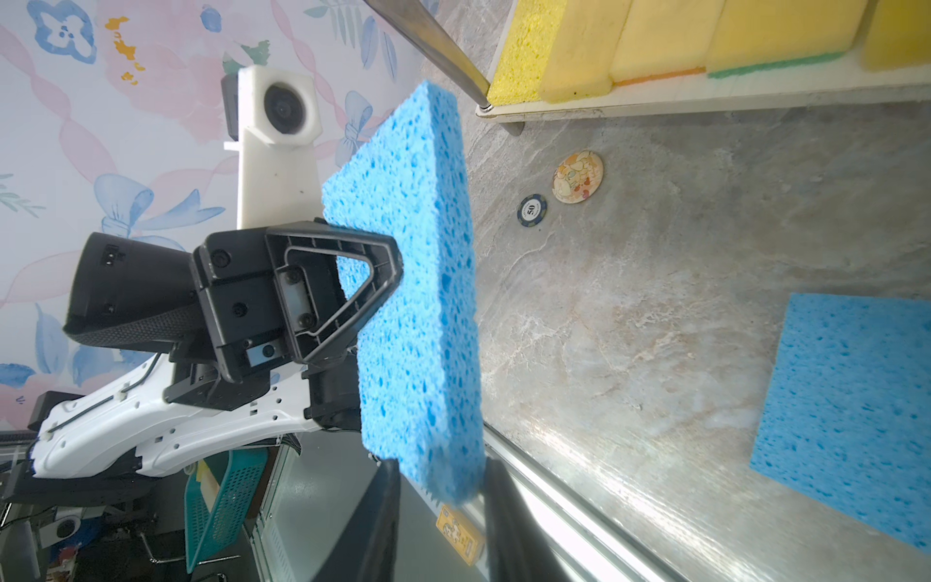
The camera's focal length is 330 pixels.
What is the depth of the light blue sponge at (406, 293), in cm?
10.7
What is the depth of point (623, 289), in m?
0.321
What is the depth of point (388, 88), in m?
0.694
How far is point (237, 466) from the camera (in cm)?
80.3
